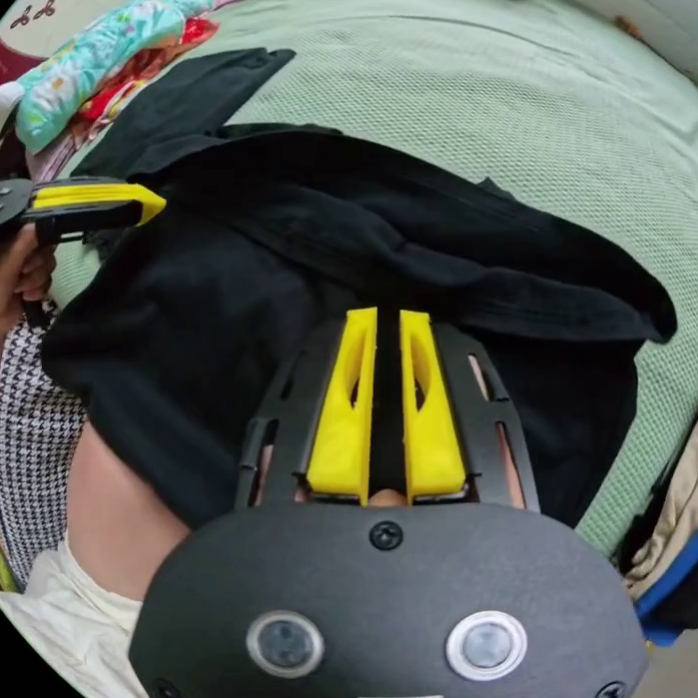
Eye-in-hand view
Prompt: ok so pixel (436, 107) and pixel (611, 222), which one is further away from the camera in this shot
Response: pixel (436, 107)

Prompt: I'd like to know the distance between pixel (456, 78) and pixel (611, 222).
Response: 24.8 centimeters

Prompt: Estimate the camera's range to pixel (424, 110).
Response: 22.0 centimeters

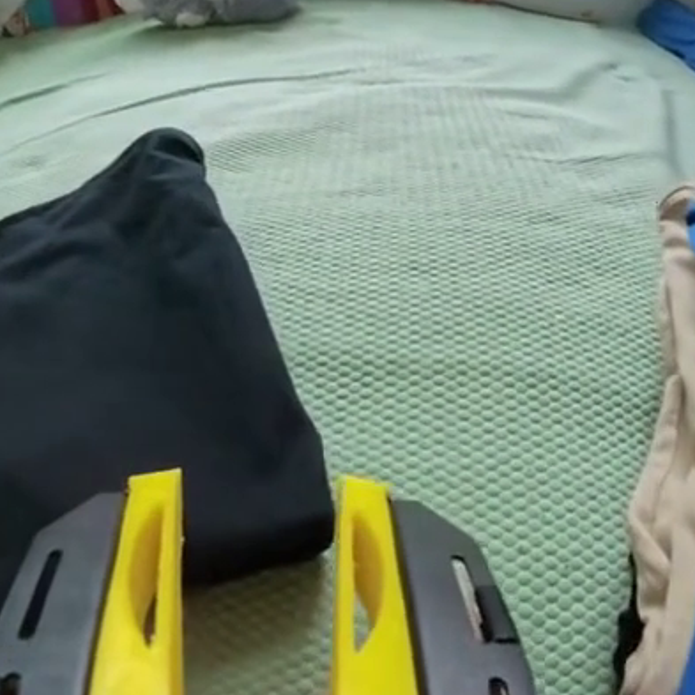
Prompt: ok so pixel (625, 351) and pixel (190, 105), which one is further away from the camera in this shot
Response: pixel (190, 105)

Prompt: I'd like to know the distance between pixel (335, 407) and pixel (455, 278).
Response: 12.6 centimeters

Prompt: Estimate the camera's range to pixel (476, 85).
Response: 62.0 centimeters

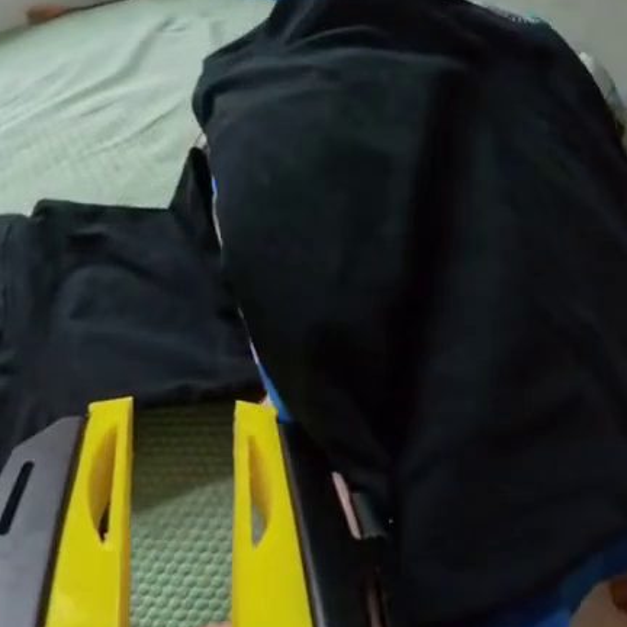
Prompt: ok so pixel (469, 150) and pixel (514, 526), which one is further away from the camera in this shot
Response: pixel (469, 150)

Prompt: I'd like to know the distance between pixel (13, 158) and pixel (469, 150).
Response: 48.3 centimeters

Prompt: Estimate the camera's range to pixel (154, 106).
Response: 46.2 centimeters

